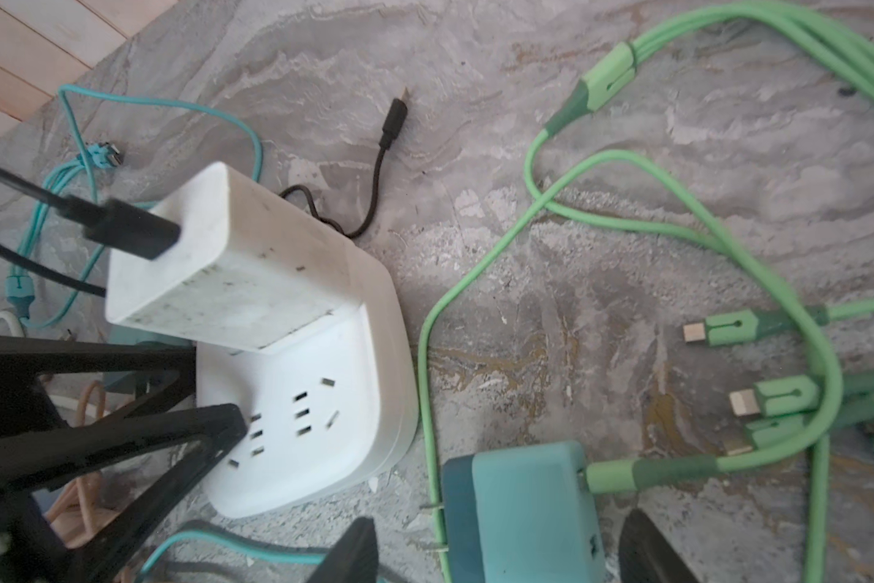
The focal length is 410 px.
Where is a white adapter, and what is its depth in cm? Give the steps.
Position in the image: (265, 287)
Opposite edges: (185, 184), (354, 484)
Span in pixels = sqrt((354 - 185)^2 + (484 - 184)^2) = 344 px
Real span: about 10.8 cm
Distance from the camera = focal length * real span / span in pixels = 410 * 10.8 / 344 = 12.9 cm
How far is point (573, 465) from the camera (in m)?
0.123
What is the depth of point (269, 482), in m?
0.159
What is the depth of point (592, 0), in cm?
18.6
